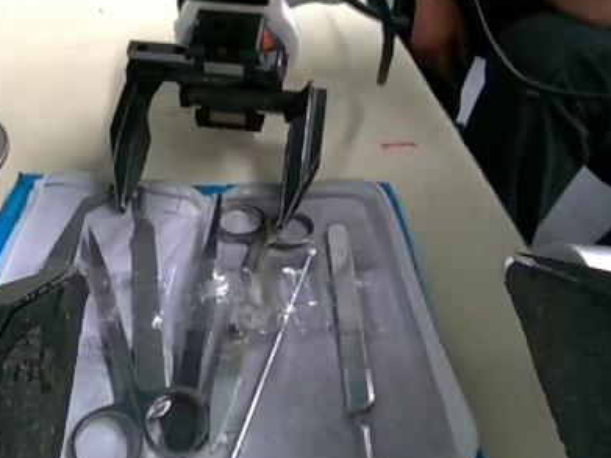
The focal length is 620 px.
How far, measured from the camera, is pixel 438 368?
224 millimetres

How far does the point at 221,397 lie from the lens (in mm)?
209

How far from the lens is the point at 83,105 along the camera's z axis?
35.7 centimetres

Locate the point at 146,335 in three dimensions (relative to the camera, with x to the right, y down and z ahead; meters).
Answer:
(-0.059, 0.040, 0.226)

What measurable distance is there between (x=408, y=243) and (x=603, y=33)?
0.756 meters

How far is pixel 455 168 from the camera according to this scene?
0.326m

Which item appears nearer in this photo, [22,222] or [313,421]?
[313,421]

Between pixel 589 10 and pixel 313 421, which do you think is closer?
pixel 313 421

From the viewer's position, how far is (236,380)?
21.4 cm

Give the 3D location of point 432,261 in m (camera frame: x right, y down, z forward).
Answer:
(0.053, 0.014, 0.269)

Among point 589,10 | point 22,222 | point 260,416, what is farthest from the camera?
point 589,10

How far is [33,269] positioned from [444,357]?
0.166 meters

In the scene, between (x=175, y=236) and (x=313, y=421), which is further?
(x=175, y=236)

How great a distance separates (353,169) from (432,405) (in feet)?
0.469

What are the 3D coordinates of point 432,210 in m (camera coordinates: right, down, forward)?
(0.059, -0.009, 0.296)

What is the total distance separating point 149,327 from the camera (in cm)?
22.9

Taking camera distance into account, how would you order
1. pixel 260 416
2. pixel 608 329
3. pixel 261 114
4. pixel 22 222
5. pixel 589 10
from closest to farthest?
pixel 608 329, pixel 260 416, pixel 22 222, pixel 261 114, pixel 589 10

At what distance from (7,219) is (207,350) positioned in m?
0.120

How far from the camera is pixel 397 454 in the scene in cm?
19.8

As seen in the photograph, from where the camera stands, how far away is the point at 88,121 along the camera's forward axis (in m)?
0.344

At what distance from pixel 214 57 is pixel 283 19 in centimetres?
3.9

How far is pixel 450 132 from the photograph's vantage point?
0.353 metres

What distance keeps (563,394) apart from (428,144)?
0.264 meters
